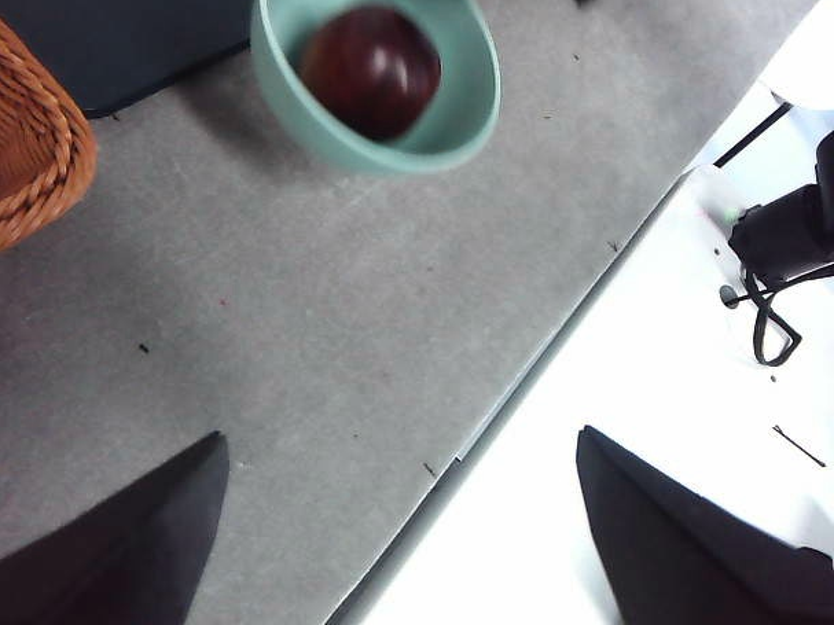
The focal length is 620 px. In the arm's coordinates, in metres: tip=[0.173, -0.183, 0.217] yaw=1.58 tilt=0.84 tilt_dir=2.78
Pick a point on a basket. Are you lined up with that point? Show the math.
Basket: at (17, 146)
Where the gripper would land if lowered vertically: (249, 517)
Gap right in the picture ≈ -0.117 m
Gap up in the picture ≈ 0.140 m
Picture right, in the arm's axes = (cos(yaw), sin(yaw)) = (cos(1.58), sin(1.58)) = (-0.009, 1.000)
Picture up, in the arm's axes = (-sin(yaw), cos(yaw)) = (-1.000, -0.009)
Move = gap right × picture right + gap up × picture up = -0.117 × (-0.009, 1.000) + 0.140 × (-1.000, -0.009) = (-0.139, -0.118) m
New position = tip + move = (0.173, -0.183) + (-0.139, -0.118) = (0.034, -0.301) m
Distance to move = √((-0.139)² + (-0.118)²) = 0.182 m
Lined up (within 0.02 m)? 0.182 ≥ 0.02, so no
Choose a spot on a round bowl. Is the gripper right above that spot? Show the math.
Round bowl: at (466, 110)
Where the gripper would land if lowered vertically: (249, 517)
Gap right in the picture ≈ 0.085 m
Gap up in the picture ≈ 0.202 m
Picture right, in the arm's axes = (cos(yaw), sin(yaw)) = (cos(1.58), sin(1.58)) = (-0.009, 1.000)
Picture up, in the arm's axes = (-sin(yaw), cos(yaw)) = (-1.000, -0.009)
Move = gap right × picture right + gap up × picture up = 0.085 × (-0.009, 1.000) + 0.202 × (-1.000, -0.009) = (-0.203, 0.083) m
New position = tip + move = (0.173, -0.183) + (-0.203, 0.083) = (-0.030, -0.100) m
Distance to move = √((-0.203)² + 0.083²) = 0.219 m
Lined up (within 0.02 m)? 0.219 ≥ 0.02, so no
